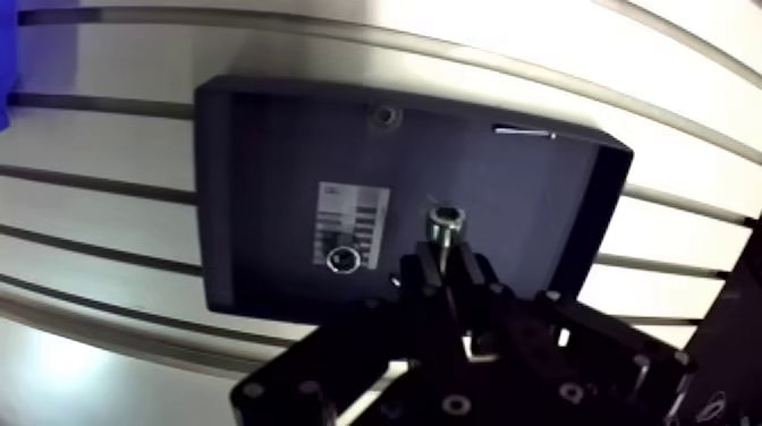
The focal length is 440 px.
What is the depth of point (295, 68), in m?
0.197
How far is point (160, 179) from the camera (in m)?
0.224
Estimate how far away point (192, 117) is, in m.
0.212
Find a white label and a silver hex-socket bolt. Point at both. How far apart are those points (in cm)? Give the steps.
White label: pixel (350, 221), depth ≈ 23.1 cm
Silver hex-socket bolt: pixel (445, 223), depth ≈ 15.9 cm
Difference across the image ≈ 3.7 cm
Depth difference = 23.1 - 15.9 = 7.2 cm
Straight-line distance = sqrt(difference across the image^2 + depth difference^2) = sqrt(3.7^2 + 7.2^2) = 8.1 cm
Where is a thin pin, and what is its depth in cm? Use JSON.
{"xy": [507, 130], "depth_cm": 20.5}
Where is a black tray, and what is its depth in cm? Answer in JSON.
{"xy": [273, 170], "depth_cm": 21.7}
